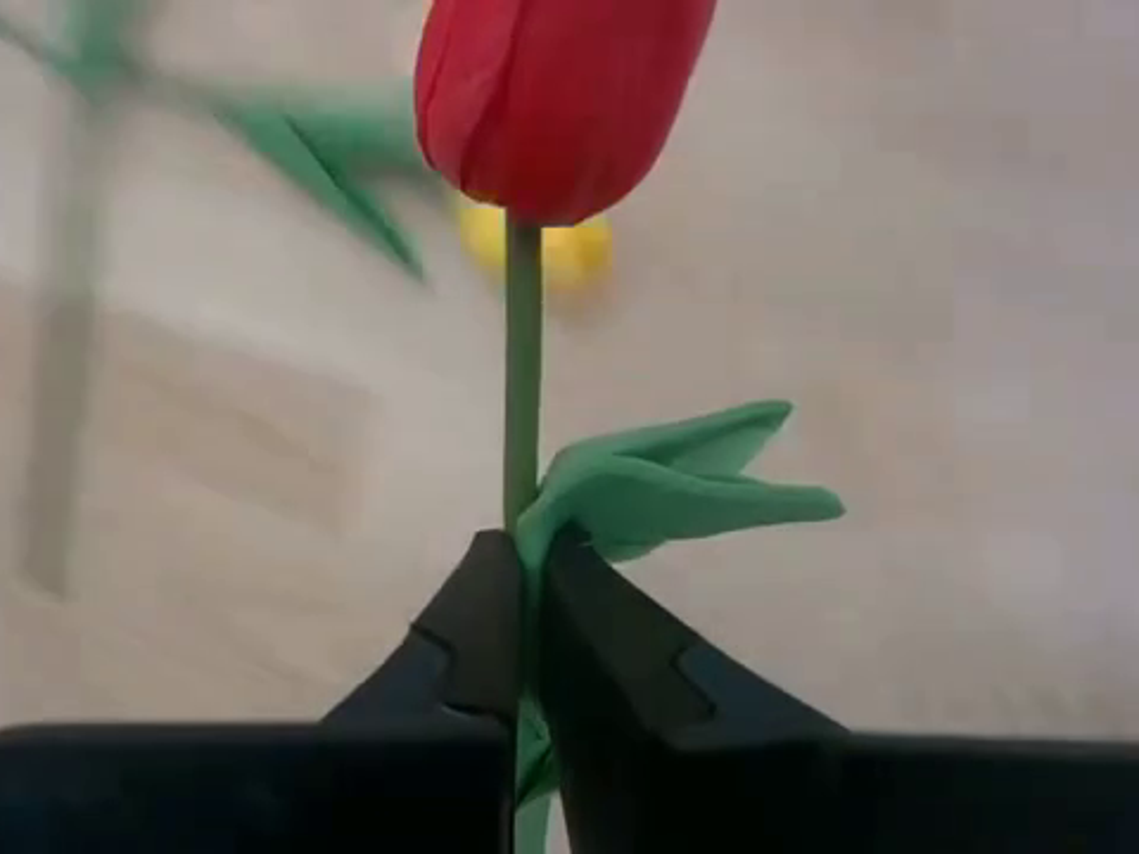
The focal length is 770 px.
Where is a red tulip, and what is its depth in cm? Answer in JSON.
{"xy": [551, 74], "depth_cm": 8.5}
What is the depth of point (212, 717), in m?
0.240
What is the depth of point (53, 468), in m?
0.267
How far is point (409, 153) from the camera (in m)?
0.253
